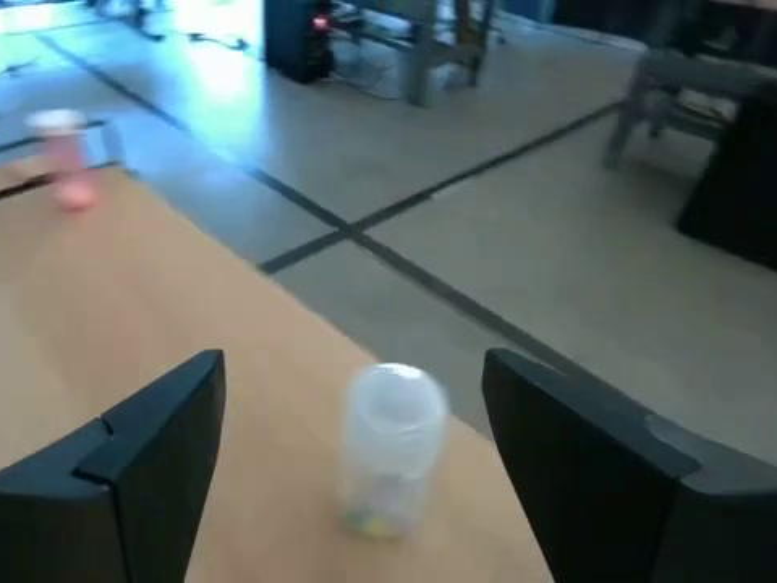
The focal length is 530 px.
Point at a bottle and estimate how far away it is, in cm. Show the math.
Position in the image: (394, 423)
Edges: (344, 444), (437, 456)
Span in pixels = sqrt((437 - 344)^2 + (456 - 444)^2) = 94 px
Physical span: about 2.9 cm
Depth = focal length * physical span / span in pixels = 530 * 2.9 / 94 = 16.4 cm
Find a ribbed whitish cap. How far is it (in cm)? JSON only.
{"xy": [52, 122], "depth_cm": 31.8}
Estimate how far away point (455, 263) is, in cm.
194.7
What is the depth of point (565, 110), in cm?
307.8
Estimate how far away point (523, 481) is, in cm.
9.1
